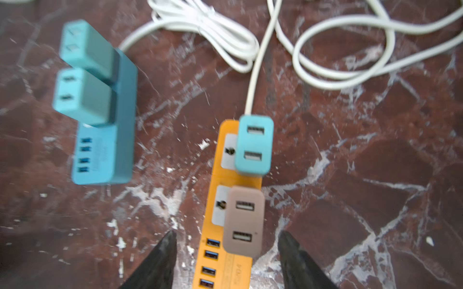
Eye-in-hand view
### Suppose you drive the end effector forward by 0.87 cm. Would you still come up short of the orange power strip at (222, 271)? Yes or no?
Yes

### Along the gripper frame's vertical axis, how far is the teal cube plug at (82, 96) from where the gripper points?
5.9 cm up

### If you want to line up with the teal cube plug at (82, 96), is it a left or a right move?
Left

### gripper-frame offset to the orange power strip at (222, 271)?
0.4 cm left, then 7.0 cm down, then 2.0 cm forward

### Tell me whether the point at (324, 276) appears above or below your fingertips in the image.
Below

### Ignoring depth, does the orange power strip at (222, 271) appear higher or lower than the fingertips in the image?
Lower

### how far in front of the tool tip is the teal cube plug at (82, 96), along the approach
8.8 cm

